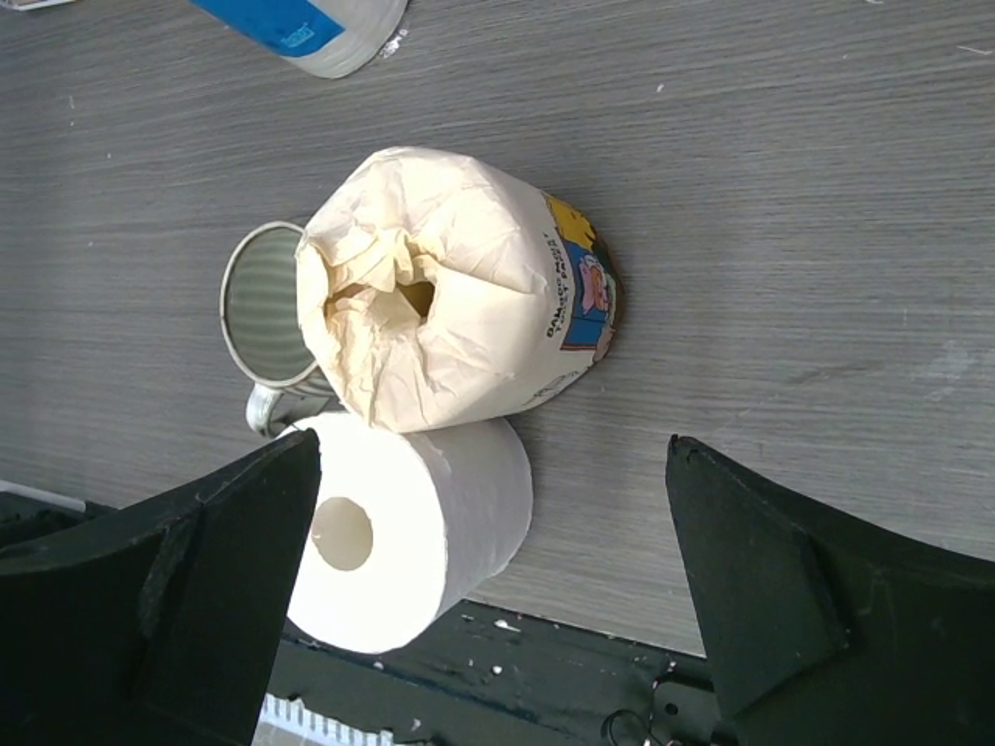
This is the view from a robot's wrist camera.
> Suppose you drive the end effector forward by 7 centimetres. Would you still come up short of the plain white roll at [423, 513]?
no
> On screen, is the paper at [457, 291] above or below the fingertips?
above
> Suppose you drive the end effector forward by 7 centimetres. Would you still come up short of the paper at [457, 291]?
yes
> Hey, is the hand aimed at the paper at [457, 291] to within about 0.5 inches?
no
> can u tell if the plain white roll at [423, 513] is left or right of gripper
left
